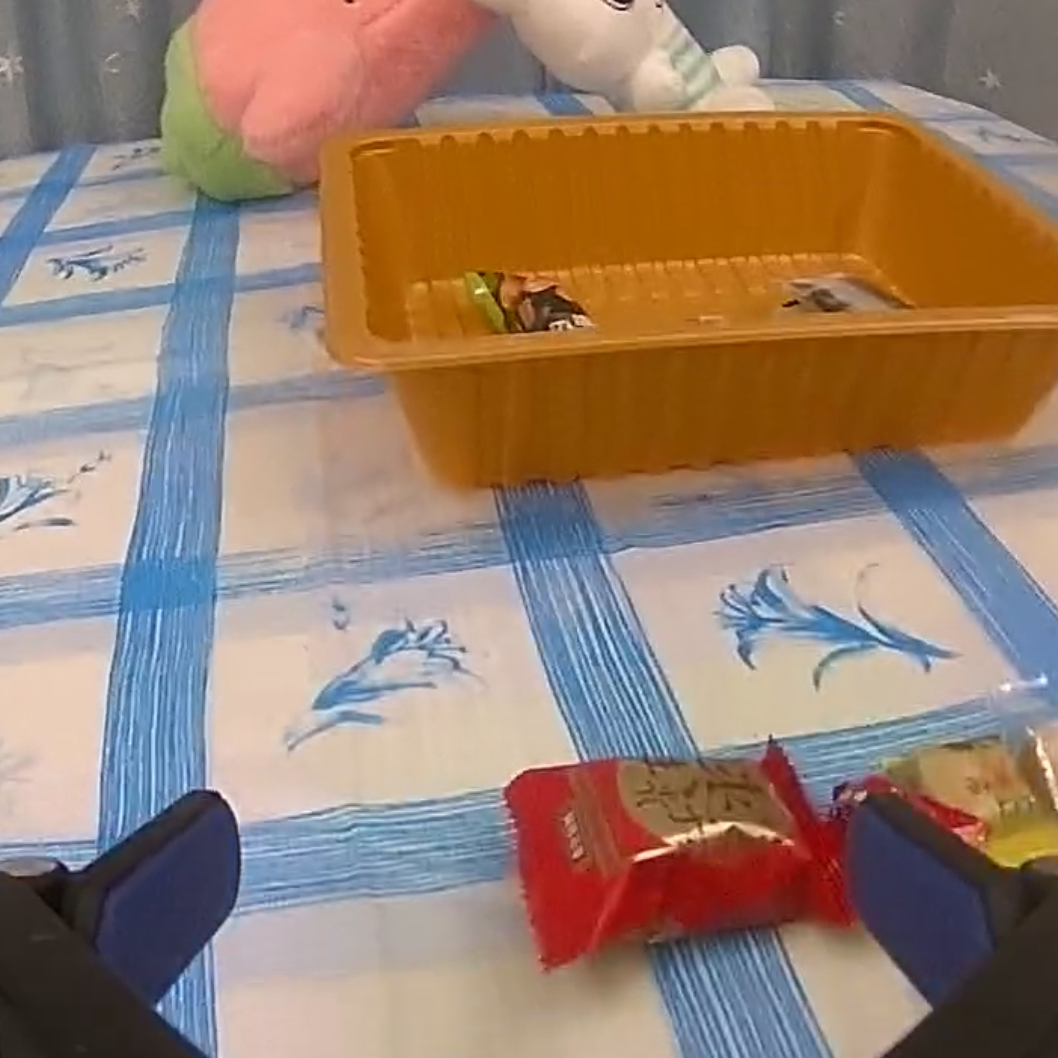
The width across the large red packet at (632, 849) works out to three centimetres.
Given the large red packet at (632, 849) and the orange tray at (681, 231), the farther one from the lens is the orange tray.
